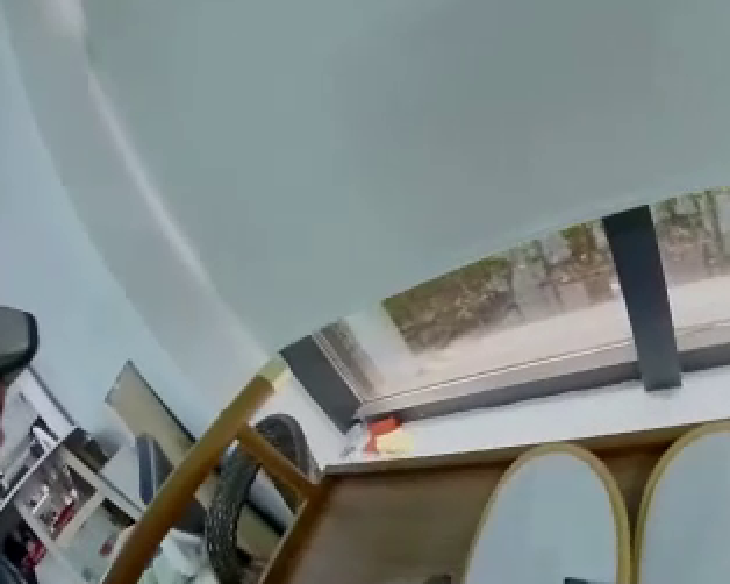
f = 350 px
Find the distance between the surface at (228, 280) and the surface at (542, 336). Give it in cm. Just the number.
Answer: 80.5
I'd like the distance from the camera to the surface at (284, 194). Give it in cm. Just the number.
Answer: 74.0
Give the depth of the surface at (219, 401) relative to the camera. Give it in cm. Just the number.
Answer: 91.4
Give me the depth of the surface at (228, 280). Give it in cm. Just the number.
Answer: 95.7
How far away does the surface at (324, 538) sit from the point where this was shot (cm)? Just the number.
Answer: 30.1
